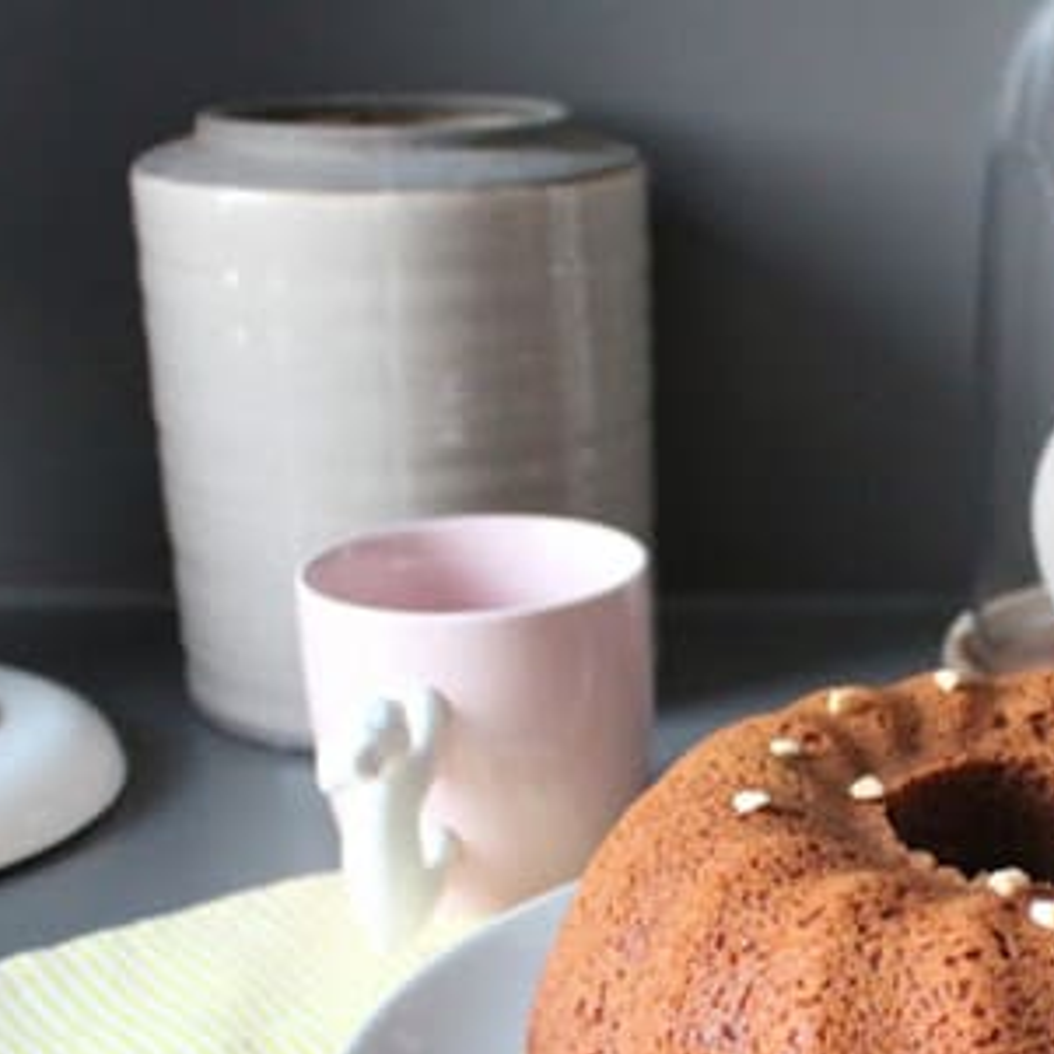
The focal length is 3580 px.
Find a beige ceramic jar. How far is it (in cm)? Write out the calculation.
Position in the image: (376, 348)
Edges: (187, 656), (558, 110)
Apparent size = sqrt((558 - 187)**2 + (656 - 110)**2) = 660 px
Physical size ~ 18.4 cm
Distance from the camera = focal length * physical size / apparent size = 3580 * 18.4 / 660 = 99.8 cm
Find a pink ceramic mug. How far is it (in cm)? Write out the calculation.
Position in the image: (474, 705)
Edges: (407, 933), (523, 516)
Apparent size = sqrt((523 - 407)**2 + (933 - 516)**2) = 433 px
Physical size ~ 10.9 cm
Distance from the camera = focal length * physical size / apparent size = 3580 * 10.9 / 433 = 90.1 cm
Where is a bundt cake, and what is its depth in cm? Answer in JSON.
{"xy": [1034, 1045], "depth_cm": 72.0}
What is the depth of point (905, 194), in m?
1.10
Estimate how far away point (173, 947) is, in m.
0.90
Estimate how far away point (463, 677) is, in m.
0.89
